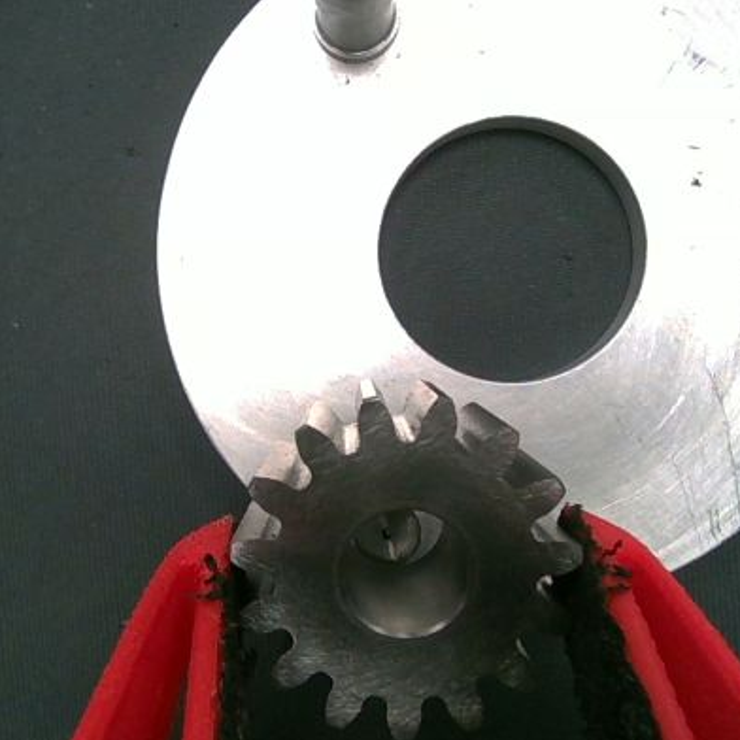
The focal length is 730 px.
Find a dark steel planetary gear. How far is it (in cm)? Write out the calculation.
Pixel: (403, 550)
Opposite edges: (274, 457), (525, 660)
Apparent size = sqrt((525 - 274)**2 + (660 - 457)**2) = 323 px
True size ~ 3.8 cm
Depth = focal length * true size / apparent size = 730 * 3.8 / 323 = 8.6 cm
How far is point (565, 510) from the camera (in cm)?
9.2
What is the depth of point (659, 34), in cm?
13.2
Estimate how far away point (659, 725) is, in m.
0.065
